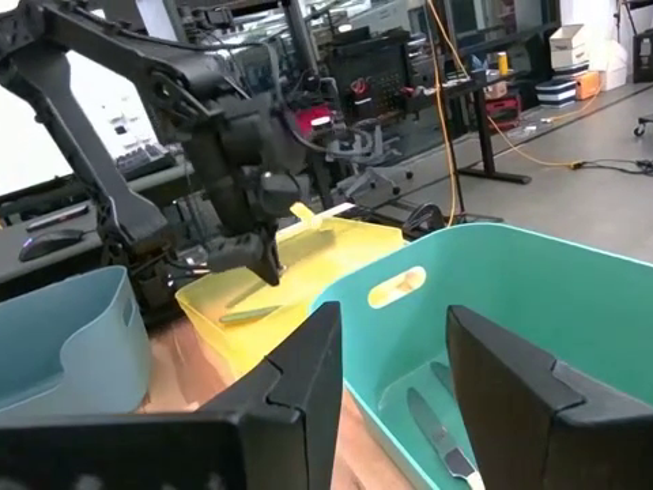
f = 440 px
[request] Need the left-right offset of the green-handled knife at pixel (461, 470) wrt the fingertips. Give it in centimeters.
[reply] right: 5.8 cm
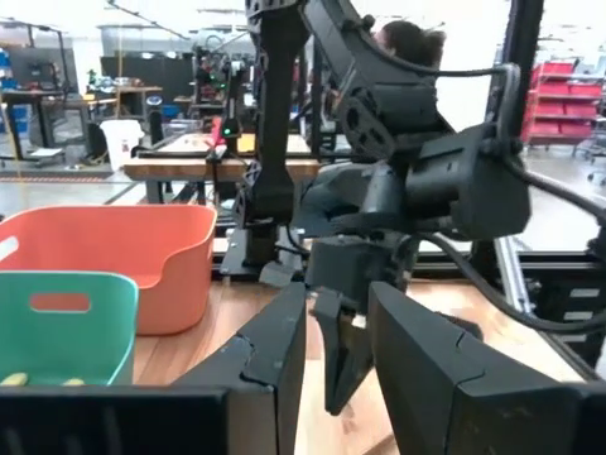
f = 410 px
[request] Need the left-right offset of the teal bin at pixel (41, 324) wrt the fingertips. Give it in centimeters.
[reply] left: 27.5 cm
